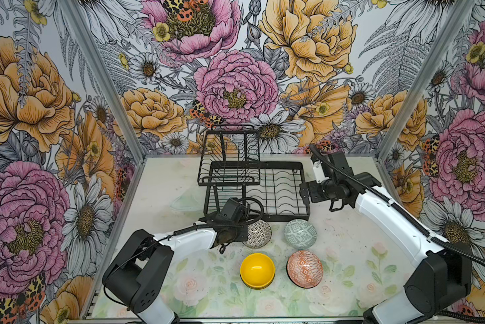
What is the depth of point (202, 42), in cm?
87.9
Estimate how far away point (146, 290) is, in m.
0.46
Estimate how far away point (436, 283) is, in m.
0.43
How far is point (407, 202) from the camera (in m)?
1.08
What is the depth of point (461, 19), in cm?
79.4
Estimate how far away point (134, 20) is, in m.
0.83
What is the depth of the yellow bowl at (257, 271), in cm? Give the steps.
Endpoints: (244, 258), (270, 284)
True size ≈ 11.5 cm
Apparent size = √((270 − 244)² + (284 − 258)²) = 37 px
Focal length ≈ 250 px
Depth = focal length × true size ÷ apparent size = 250 × 11.5 ÷ 37 = 77.7 cm
